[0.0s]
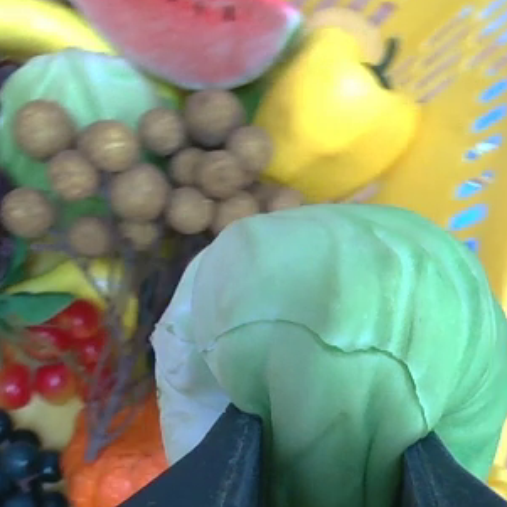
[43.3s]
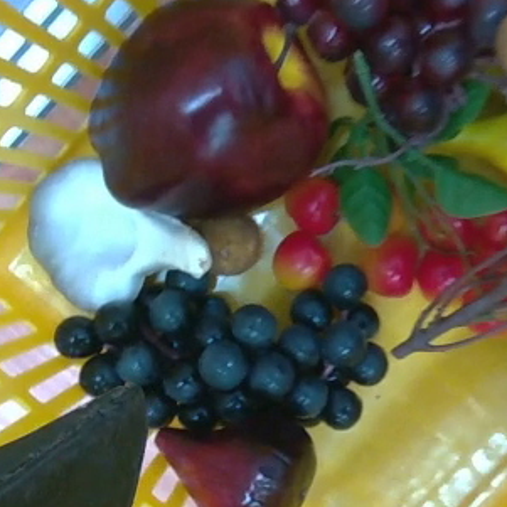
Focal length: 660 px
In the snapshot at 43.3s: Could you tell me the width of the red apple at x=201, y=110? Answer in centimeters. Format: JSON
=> {"answer_cm": 7.3}
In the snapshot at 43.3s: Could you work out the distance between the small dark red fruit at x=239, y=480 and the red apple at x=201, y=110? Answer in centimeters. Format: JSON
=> {"answer_cm": 12.9}
